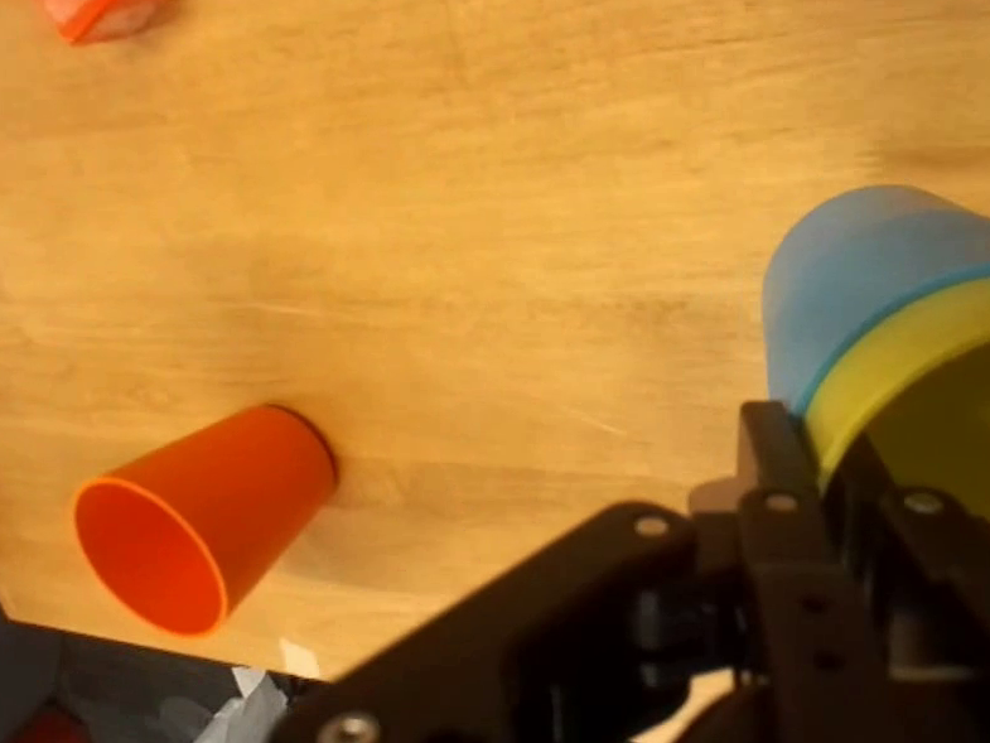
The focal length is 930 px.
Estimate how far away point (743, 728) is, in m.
0.088
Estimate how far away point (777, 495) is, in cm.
13.0
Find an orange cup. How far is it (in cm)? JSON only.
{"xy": [193, 514], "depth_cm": 34.8}
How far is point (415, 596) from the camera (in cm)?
44.3
